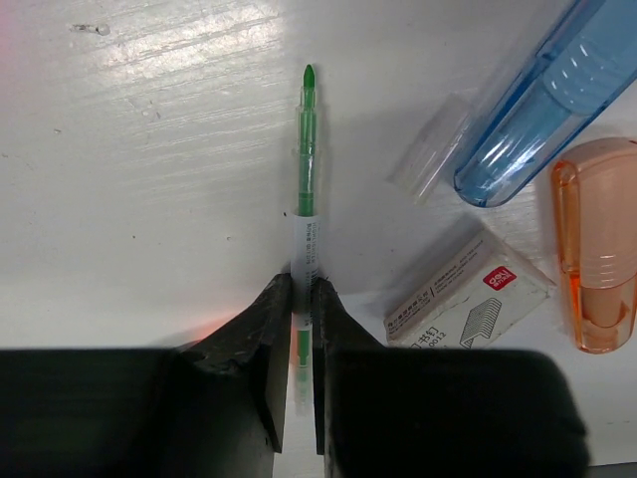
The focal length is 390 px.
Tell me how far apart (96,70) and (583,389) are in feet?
0.748

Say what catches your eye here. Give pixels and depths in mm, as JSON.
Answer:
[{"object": "salmon eraser", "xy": [595, 260], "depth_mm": 131}, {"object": "blue capsule-shaped eraser", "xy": [542, 100], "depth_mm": 107}, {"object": "white staple box", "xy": [468, 294], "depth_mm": 133}, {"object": "thin green pen", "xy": [306, 149], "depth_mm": 123}]

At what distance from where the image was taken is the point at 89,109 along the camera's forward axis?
0.399 feet

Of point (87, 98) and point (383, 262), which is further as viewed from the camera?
point (383, 262)

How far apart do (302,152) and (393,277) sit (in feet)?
0.193

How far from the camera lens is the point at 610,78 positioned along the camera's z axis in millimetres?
104

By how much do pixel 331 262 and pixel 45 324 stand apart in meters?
0.124

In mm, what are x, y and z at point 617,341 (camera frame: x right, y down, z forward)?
(115, 38, 149)

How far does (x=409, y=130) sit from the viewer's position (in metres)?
0.123

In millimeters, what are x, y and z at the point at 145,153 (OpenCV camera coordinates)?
(-57, -29, 128)

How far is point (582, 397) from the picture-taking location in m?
0.176

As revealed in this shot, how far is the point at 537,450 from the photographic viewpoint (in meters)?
0.029

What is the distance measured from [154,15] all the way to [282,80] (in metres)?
0.039

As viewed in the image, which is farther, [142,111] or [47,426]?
[142,111]

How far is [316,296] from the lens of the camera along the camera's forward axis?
0.390ft

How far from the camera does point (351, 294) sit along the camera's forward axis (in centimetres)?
15.2

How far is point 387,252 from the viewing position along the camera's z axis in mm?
144

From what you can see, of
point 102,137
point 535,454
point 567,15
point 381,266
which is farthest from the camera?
point 381,266
